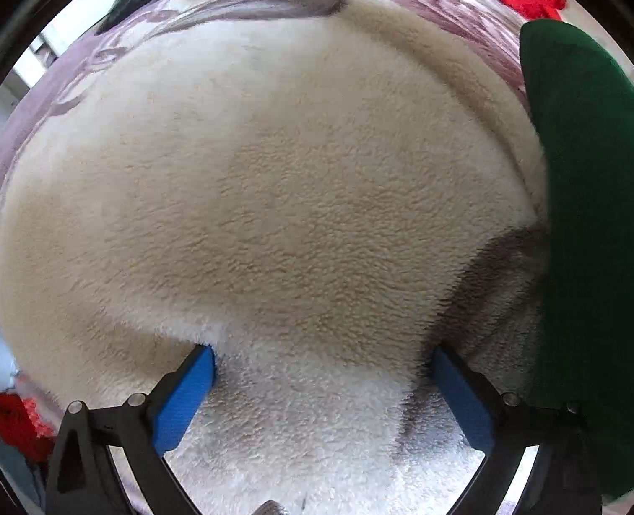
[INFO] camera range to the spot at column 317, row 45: 0.119 metres
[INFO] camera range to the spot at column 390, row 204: 0.108 metres
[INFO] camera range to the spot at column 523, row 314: 0.102 metres
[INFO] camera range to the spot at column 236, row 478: 0.086 metres
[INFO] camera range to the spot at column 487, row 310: 0.102 metres
